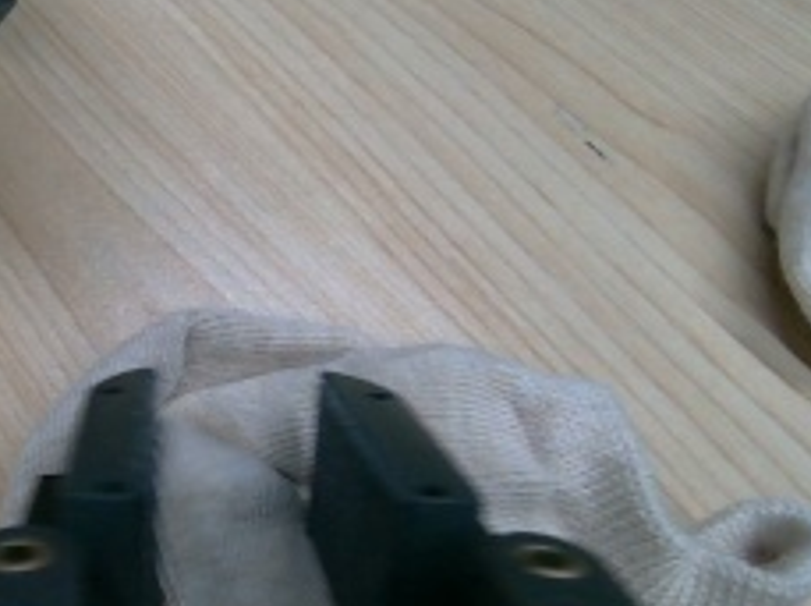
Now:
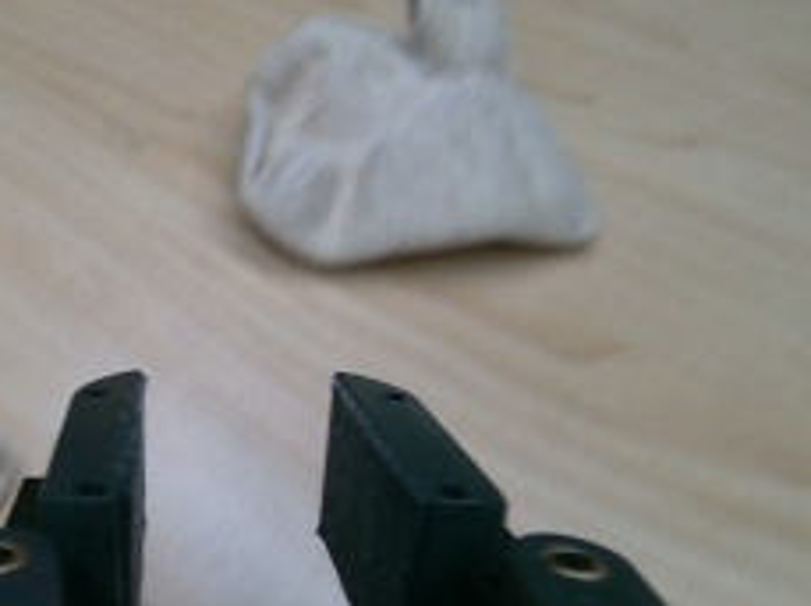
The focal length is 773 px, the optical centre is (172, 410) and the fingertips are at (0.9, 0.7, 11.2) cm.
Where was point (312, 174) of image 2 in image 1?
out of view
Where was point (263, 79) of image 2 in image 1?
out of view
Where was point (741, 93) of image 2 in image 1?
out of view
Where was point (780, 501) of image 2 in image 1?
out of view
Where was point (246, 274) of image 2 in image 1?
[762, 375]
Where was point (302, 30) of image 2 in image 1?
out of view
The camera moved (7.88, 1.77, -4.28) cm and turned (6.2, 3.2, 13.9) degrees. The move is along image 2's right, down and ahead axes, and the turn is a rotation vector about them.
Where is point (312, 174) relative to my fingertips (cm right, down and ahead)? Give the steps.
Same point in image 1: out of view, so can't triangulate
Depth by eye ≈ 18.8 cm
Right of the camera = (x - centre x) × depth / focal length = (312 - 172) × 18.8 / 773 = 3.4 cm
Down from the camera = (y - centre y) × depth / focal length = (174 - 410) × 18.8 / 773 = -5.7 cm
Offset = (right, down, depth) - fingertips = (3.4, -5.7, 18.8) - (0.9, 0.7, 11.2) = (2.5, -6.4, 7.6) cm
Between the fingers? no
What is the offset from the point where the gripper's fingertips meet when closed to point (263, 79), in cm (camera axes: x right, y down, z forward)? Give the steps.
Same point in image 1: out of view, so can't triangulate
Depth by eye ≈ 20.2 cm
Right of the camera = (x - centre x) × depth / focal length = (263 - 172) × 20.2 / 773 = 2.4 cm
Down from the camera = (y - centre y) × depth / focal length = (79 - 410) × 20.2 / 773 = -8.6 cm
Offset = (right, down, depth) - fingertips = (2.4, -8.6, 20.2) - (0.9, 0.7, 11.2) = (1.5, -9.3, 9.0) cm
Between the fingers? no
